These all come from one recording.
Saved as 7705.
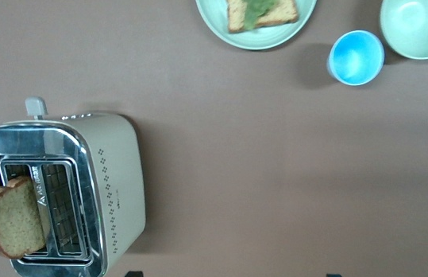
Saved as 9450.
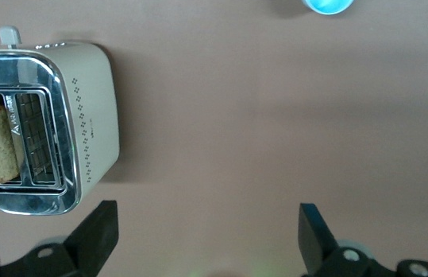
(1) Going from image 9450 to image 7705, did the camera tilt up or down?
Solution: up
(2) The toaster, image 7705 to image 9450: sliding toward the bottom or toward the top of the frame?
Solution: toward the top
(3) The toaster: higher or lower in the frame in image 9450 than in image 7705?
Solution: higher
